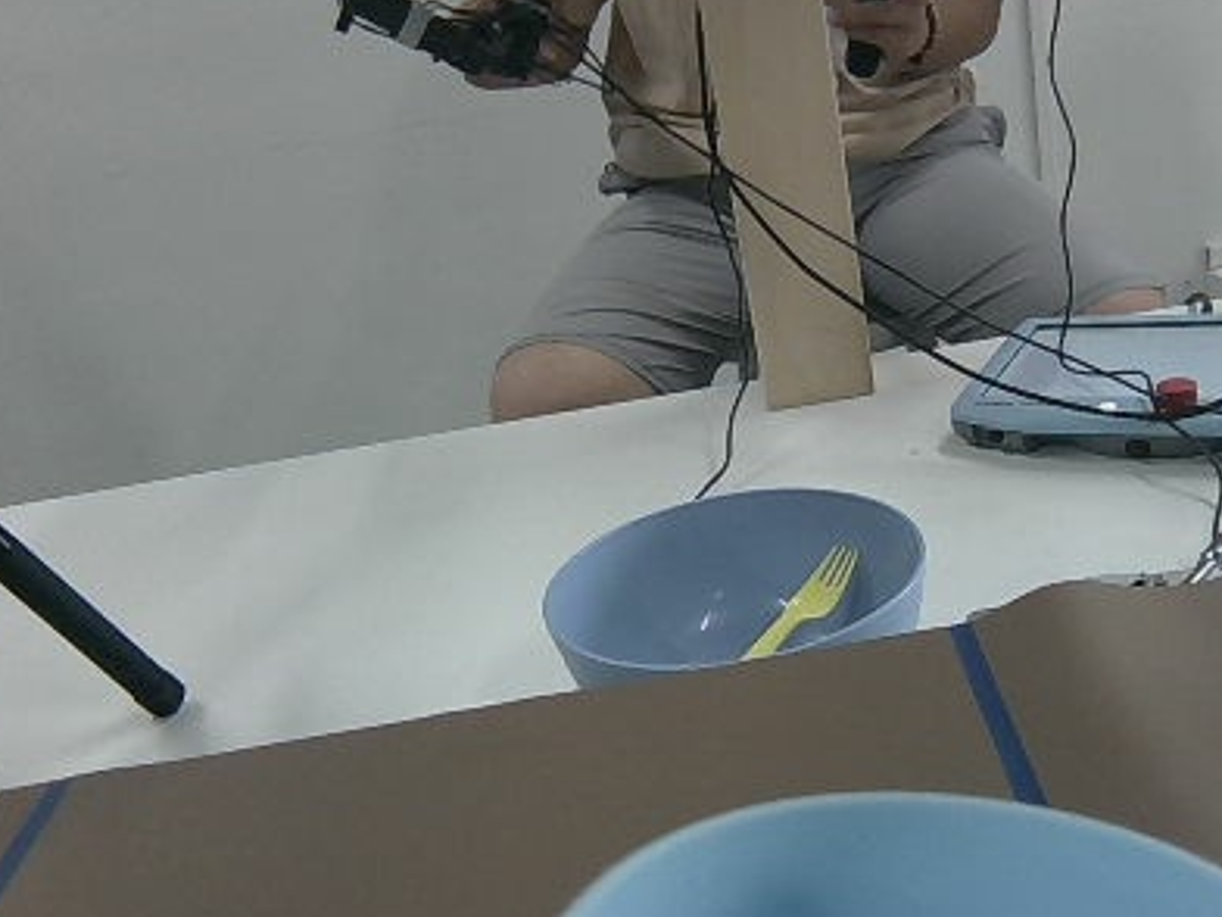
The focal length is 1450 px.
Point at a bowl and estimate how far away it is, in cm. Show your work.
Pixel: (681, 584)
Opposite edges: (543, 610), (921, 546)
Size in pixels = √((921 - 543)² + (610 - 546)²) = 383 px
True size ≈ 19.5 cm
Depth = focal length × true size / size in pixels = 1450 × 19.5 / 383 = 73.8 cm
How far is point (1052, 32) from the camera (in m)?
2.296
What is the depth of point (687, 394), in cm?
128.1
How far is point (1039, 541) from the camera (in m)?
0.928
